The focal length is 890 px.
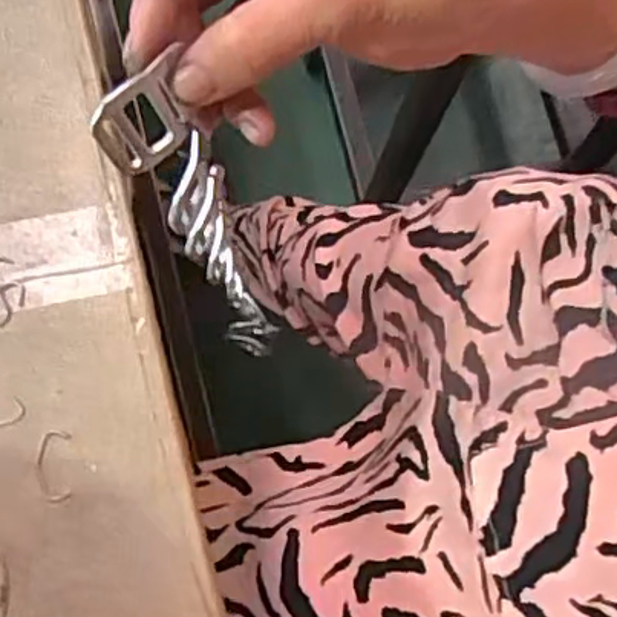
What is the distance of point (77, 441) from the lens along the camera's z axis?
16.30 inches

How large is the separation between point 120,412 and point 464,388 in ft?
0.652

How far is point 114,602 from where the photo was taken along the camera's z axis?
1.322 ft

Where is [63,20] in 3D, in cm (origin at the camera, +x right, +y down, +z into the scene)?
(-12.7, -14.8, 44.9)

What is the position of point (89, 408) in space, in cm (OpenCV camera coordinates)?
(-10.4, 4.7, 41.7)

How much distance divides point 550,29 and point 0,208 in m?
0.272

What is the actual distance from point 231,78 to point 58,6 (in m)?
0.249

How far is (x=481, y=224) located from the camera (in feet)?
1.857

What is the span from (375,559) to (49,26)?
0.342 m

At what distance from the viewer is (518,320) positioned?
19.46 inches

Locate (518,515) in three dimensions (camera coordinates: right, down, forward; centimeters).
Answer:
(9.1, 9.1, 40.0)

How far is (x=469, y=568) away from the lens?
0.457m

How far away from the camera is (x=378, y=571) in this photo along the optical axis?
510 mm

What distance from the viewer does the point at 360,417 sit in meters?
0.633

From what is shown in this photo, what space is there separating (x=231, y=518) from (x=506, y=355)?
241 millimetres

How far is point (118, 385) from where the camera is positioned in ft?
1.379

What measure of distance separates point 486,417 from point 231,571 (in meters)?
0.226

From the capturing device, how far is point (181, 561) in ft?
1.348
